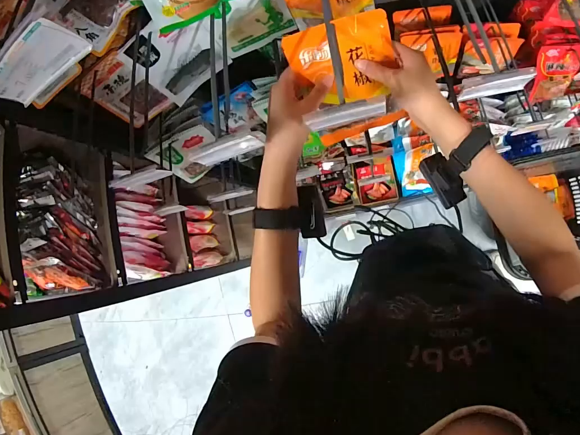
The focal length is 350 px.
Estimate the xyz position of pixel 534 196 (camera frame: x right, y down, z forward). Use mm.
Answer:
(250, -18, 294)

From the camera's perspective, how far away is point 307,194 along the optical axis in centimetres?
42.9

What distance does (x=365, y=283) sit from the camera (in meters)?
0.54

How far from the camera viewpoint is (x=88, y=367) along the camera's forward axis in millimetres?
1774

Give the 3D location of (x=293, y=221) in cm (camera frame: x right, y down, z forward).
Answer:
(0.4, 0.5, 41.2)

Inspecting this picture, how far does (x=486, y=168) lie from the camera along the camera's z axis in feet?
1.08

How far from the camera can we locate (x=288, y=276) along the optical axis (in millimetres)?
411

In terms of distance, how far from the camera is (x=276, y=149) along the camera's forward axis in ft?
1.28

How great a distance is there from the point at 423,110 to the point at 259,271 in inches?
10.51

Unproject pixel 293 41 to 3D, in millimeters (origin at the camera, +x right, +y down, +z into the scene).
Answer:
(-5, -204, 371)

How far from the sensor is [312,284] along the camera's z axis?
1468 millimetres

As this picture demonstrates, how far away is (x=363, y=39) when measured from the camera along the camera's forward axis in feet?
1.22

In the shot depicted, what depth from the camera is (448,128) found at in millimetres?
347
